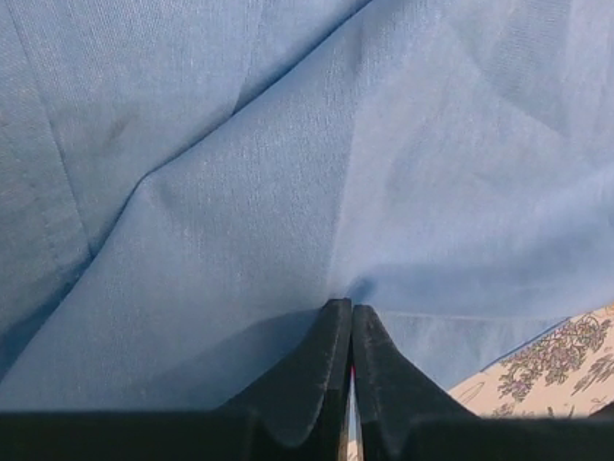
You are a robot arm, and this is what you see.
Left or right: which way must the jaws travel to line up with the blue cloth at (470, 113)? right
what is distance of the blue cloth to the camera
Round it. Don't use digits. fifteen centimetres
